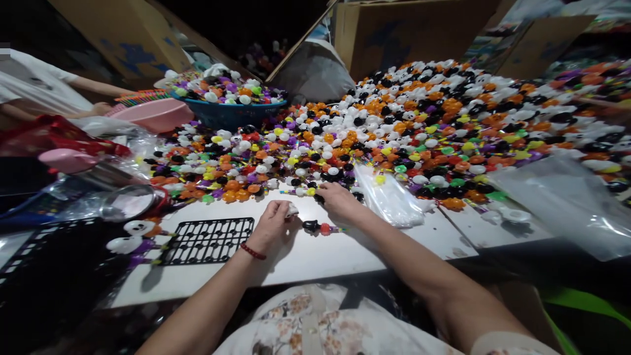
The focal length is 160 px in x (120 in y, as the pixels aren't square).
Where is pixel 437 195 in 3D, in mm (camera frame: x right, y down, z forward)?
(352, 63, 433)

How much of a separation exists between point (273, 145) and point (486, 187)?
0.59m

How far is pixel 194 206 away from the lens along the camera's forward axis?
1.555 ft

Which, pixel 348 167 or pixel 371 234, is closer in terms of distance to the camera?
pixel 371 234

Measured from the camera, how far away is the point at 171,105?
720 mm

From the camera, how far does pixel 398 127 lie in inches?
21.34

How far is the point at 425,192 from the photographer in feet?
1.45

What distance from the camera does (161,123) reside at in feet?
2.39

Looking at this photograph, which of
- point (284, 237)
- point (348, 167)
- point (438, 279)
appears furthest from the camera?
point (348, 167)

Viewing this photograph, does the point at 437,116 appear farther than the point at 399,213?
Yes

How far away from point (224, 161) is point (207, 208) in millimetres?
195

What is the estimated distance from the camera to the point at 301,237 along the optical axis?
0.39 m

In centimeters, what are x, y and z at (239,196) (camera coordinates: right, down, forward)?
(-21.0, 7.2, 46.1)

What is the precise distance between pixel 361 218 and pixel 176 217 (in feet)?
1.69

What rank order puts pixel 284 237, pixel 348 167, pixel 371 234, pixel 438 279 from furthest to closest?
pixel 348 167 → pixel 284 237 → pixel 371 234 → pixel 438 279

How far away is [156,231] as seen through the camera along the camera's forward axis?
355mm

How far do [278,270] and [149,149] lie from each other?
0.74 meters

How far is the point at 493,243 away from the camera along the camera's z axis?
35.9 cm

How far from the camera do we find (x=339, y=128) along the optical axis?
21.93 inches

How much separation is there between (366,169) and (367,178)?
0.178ft

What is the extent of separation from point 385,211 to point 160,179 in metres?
0.69

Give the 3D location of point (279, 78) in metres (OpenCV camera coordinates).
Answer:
(-0.137, -0.585, 0.692)
